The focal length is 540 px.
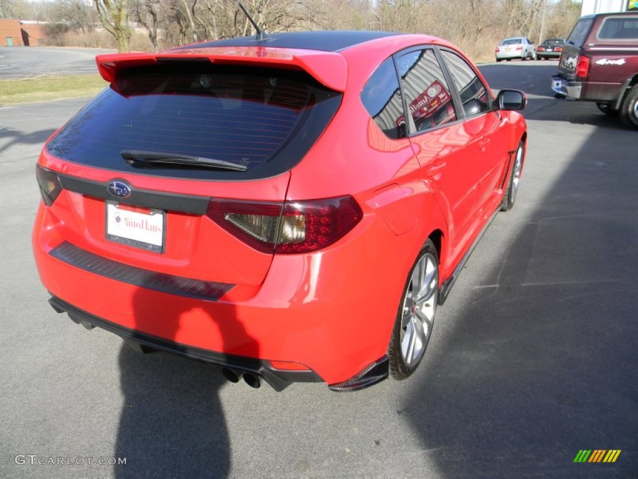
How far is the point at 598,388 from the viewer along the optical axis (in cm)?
285

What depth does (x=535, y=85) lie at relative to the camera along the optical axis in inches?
803

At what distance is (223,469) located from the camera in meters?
2.35

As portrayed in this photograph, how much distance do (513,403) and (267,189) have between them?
1.72 meters

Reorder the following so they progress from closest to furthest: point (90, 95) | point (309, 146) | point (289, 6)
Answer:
point (309, 146) → point (90, 95) → point (289, 6)

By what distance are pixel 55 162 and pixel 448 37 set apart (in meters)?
48.9

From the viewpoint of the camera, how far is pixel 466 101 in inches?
150

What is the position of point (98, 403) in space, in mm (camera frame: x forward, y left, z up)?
(2766, 1141, -845)

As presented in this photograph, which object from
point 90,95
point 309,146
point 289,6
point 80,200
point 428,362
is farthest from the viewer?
point 289,6

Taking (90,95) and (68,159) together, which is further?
(90,95)

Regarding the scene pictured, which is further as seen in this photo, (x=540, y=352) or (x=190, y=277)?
(x=540, y=352)

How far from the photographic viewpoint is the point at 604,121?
1196 centimetres

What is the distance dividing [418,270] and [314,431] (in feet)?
3.18

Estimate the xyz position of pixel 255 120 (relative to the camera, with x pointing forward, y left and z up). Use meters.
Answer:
(2.29, 0.27, 0.51)

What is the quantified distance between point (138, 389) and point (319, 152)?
1672 millimetres

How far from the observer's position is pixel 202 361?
2.30 metres

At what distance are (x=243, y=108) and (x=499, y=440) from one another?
1913mm

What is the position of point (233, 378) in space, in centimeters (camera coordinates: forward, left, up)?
(238, 38, -62)

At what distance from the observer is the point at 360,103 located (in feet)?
7.85

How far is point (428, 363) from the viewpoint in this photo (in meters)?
3.10

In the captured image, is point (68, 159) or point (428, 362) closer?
point (68, 159)

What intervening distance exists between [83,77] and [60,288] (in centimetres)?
2652

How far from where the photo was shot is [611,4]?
75.7ft
